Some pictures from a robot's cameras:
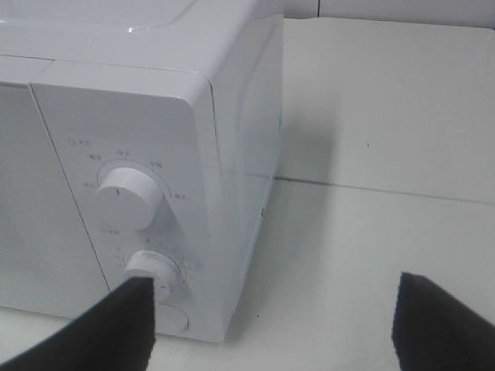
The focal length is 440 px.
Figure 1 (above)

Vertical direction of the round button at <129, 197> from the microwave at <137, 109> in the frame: down
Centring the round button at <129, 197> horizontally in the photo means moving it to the right.
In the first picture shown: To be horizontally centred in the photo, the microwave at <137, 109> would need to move right.
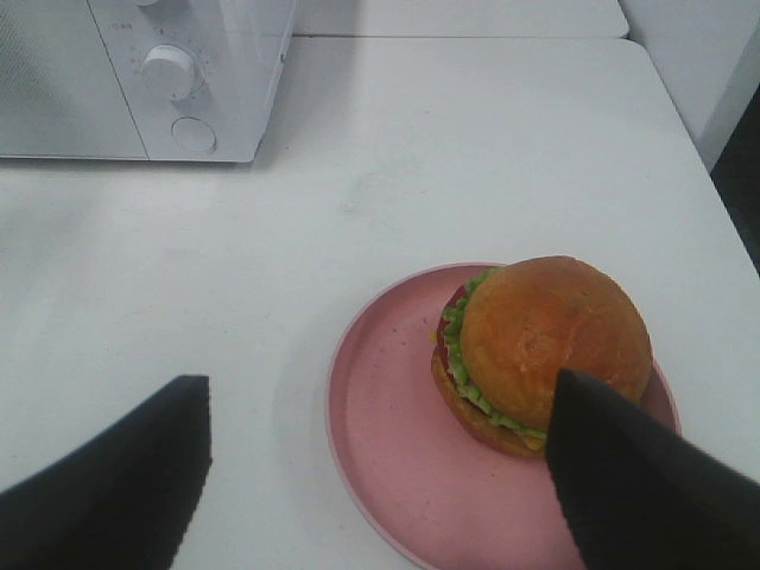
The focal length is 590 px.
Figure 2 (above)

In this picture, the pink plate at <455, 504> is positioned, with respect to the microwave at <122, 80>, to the right.
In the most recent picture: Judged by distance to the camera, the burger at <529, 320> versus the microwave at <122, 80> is closer.
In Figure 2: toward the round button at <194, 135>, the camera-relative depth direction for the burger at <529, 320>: farther
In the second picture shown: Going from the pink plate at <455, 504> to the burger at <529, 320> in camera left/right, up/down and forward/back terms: 1.3 inches to the right, 4.3 inches up and 1.6 inches back.
